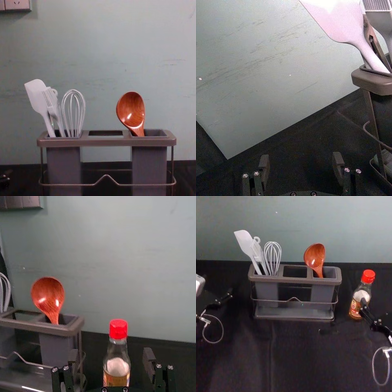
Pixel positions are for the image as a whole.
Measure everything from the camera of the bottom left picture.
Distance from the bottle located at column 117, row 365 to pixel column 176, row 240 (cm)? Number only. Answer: 65.5
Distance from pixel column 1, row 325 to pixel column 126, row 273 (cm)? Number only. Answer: 61.2
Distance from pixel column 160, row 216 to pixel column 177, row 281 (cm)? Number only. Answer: 30.7
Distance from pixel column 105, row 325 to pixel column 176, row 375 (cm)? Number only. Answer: 53.6
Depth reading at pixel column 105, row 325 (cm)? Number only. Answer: 89.5
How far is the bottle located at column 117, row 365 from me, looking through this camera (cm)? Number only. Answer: 26.1
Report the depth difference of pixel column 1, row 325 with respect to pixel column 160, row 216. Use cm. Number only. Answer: -40.4
